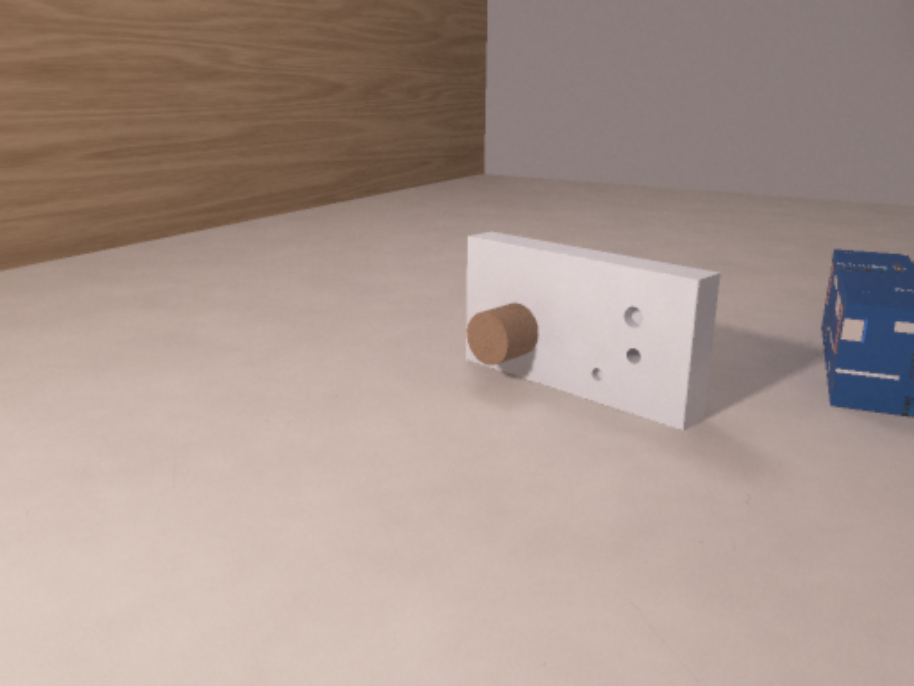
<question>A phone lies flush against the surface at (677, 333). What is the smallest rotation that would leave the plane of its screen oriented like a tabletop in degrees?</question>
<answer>90</answer>
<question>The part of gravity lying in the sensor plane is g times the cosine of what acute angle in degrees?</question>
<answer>18</answer>
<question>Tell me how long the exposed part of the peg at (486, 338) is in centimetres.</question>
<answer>3</answer>
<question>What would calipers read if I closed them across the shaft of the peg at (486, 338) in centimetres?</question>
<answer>3</answer>
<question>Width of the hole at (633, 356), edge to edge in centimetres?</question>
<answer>1</answer>
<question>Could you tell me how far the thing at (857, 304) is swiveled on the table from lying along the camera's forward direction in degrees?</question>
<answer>21</answer>
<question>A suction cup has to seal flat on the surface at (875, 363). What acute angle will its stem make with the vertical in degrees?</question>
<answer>90</answer>
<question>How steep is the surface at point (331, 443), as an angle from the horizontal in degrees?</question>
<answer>0</answer>
